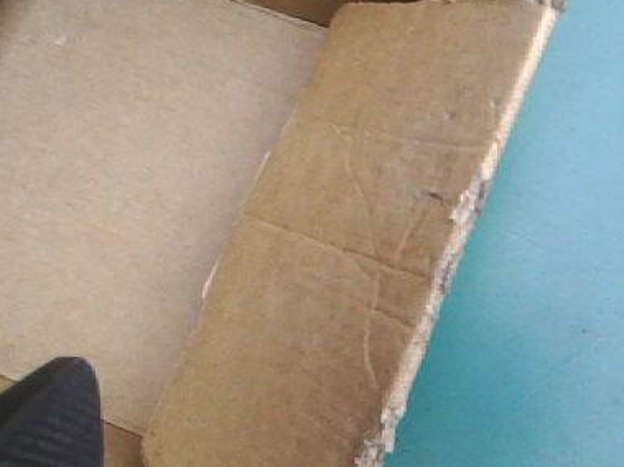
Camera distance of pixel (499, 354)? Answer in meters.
Maybe 0.310 meters.
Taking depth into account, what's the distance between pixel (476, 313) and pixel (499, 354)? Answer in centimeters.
Estimated: 1.8 centimeters.
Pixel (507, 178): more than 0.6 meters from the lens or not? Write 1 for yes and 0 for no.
0
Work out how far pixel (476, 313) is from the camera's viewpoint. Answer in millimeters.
It's about 313 millimeters away.
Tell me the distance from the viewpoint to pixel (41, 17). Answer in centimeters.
It's 34.4 centimeters away.
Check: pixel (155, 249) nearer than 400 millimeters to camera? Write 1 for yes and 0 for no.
1
